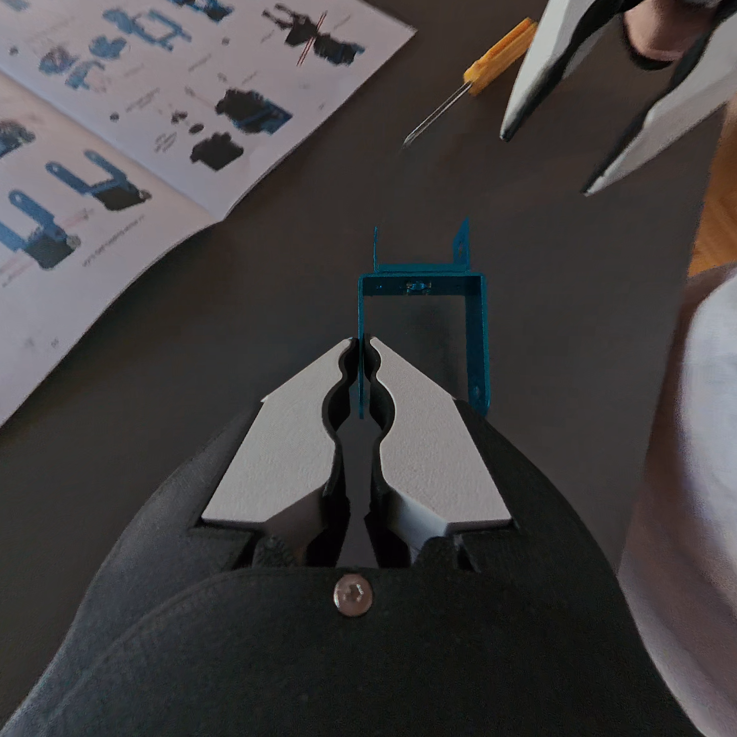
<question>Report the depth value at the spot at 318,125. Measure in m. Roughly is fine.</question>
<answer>Depth: 0.21 m.</answer>
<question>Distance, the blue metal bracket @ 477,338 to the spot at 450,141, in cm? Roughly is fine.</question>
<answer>It's about 15 cm.</answer>
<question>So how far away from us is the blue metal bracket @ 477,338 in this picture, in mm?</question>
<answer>Depth: 148 mm.</answer>
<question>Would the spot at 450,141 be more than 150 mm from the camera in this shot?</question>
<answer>Yep.</answer>
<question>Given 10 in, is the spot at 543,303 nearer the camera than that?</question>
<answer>Yep.</answer>
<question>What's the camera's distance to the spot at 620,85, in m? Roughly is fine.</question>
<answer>The depth is 0.24 m.</answer>
